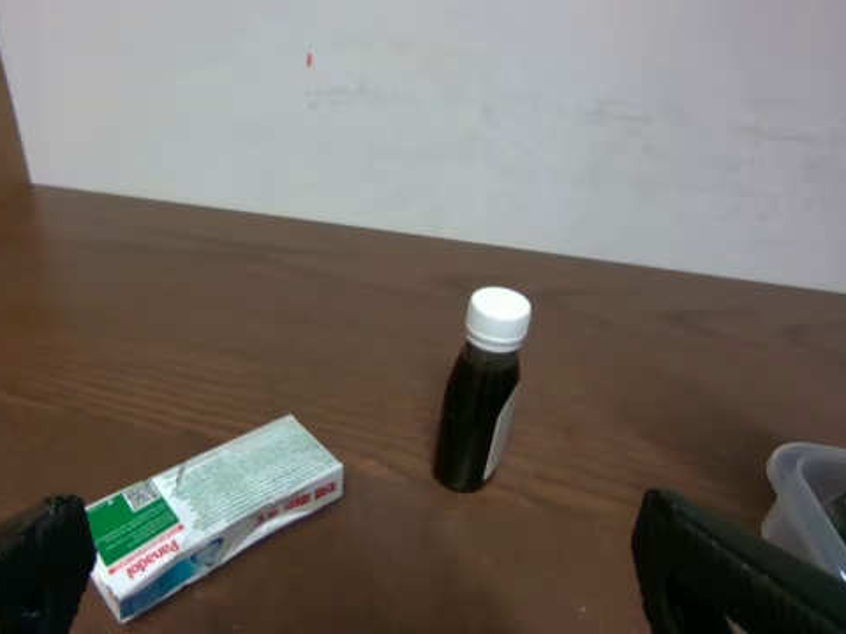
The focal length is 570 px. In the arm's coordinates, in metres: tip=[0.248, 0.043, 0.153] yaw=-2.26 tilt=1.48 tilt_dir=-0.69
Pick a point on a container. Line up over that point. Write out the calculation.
Container: pixel (816, 472)
Spot straight below the gripper: below the picture
Error right in the picture ≈ 0.181 m
Error up in the picture ≈ 0.090 m
Picture right, in the arm's axes = (cos(yaw), sin(yaw)) = (cos(-2.26), sin(-2.26)) = (-0.636, -0.772)
Picture up, in the arm's axes = (-sin(yaw), cos(yaw)) = (0.772, -0.636)
Move = error right × picture right + error up × picture up = 0.181 × (-0.636, -0.772) + 0.090 × (0.772, -0.636) = (-0.046, -0.197) m
Target = tip + move = (0.248, 0.043) + (-0.046, -0.197) = (0.202, -0.154) m
Length of the move = √((-0.046)² + (-0.197)²) = 0.202 m
Lined up to begin with (within 0.02 m)? 0.202 ≥ 0.02, so no
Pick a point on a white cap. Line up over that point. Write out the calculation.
White cap: pixel (499, 307)
Spot straight below the gripper: below the picture
Error right in the picture ≈ 0.075 m
Error up in the picture ≈ 0.172 m
Picture right, in the arm's axes = (cos(yaw), sin(yaw)) = (cos(-2.26), sin(-2.26)) = (-0.636, -0.772)
Picture up, in the arm's axes = (-sin(yaw), cos(yaw)) = (0.772, -0.636)
Move = error right × picture right + error up × picture up = 0.075 × (-0.636, -0.772) + 0.172 × (0.772, -0.636) = (0.085, -0.167) m
Target = tip + move = (0.248, 0.043) + (0.085, -0.167) = (0.333, -0.124) m
Length of the move = √(0.085² + (-0.167)²) = 0.187 m
Lined up to begin with (within 0.02 m)? 0.187 ≥ 0.02, so no
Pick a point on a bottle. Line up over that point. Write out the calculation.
Bottle: pixel (476, 416)
Spot straight below the gripper: below the picture
Error right in the picture ≈ 0.073 m
Error up in the picture ≈ 0.161 m
Picture right, in the arm's axes = (cos(yaw), sin(yaw)) = (cos(-2.26), sin(-2.26)) = (-0.636, -0.772)
Picture up, in the arm's axes = (-sin(yaw), cos(yaw)) = (0.772, -0.636)
Move = error right × picture right + error up × picture up = 0.073 × (-0.636, -0.772) + 0.161 × (0.772, -0.636) = (0.078, -0.159) m
Target = tip + move = (0.248, 0.043) + (0.078, -0.159) = (0.326, -0.116) m
Length of the move = √(0.078² + (-0.159)²) = 0.177 m
Lined up to begin with (within 0.02 m)? 0.177 ≥ 0.02, so no
